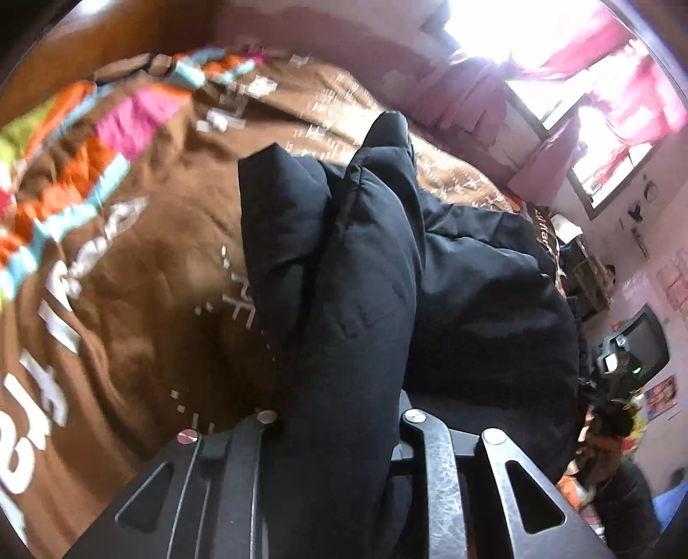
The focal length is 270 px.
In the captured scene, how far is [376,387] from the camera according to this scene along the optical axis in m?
0.076

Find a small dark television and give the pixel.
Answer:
(644, 340)

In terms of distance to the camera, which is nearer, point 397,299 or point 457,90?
point 397,299

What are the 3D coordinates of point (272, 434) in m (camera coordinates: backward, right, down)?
(-0.078, -0.023, 0.046)

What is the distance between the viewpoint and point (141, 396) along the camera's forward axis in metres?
0.114

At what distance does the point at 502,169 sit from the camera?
116.0cm

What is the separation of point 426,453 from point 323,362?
41 millimetres

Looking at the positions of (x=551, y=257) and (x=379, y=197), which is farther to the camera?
(x=551, y=257)

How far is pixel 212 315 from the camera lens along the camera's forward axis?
14.8 cm

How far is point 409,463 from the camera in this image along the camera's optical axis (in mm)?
69

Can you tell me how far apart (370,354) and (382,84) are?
4.274 feet

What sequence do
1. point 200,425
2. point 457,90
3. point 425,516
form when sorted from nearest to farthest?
1. point 425,516
2. point 200,425
3. point 457,90

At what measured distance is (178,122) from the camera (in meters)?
0.273

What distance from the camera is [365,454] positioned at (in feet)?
0.216

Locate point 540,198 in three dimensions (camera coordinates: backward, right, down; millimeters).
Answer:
(-1188, 1222, -601)

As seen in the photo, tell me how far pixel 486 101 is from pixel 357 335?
4.519 ft

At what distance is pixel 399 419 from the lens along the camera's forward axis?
8.3 centimetres

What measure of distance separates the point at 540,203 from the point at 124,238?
184.4 centimetres

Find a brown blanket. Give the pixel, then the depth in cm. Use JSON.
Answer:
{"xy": [142, 267], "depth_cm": 14.1}
